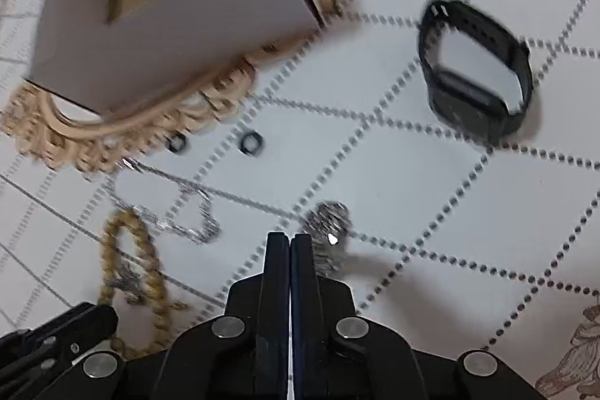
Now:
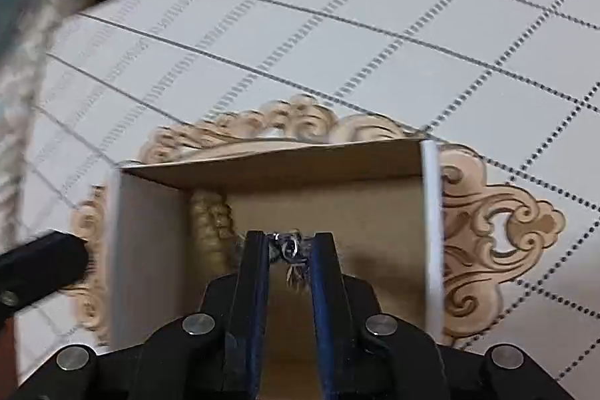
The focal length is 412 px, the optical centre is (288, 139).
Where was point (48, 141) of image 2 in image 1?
[10, 33]
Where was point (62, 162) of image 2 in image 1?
[20, 37]
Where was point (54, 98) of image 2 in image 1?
[16, 3]
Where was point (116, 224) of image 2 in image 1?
out of view
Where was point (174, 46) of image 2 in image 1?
out of view
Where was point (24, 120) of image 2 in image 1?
out of view
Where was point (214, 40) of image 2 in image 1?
out of view
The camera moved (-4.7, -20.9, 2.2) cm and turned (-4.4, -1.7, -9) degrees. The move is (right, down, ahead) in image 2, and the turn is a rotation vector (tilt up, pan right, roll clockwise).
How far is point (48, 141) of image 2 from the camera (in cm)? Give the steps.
Same point in image 1: (10, 33)
Lens distortion: too large to triangulate
Depth by eye ≈ 36.8 cm
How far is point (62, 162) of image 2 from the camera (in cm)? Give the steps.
Same point in image 1: (20, 37)
Lens distortion: too large to triangulate
Depth by eye ≈ 35.1 cm
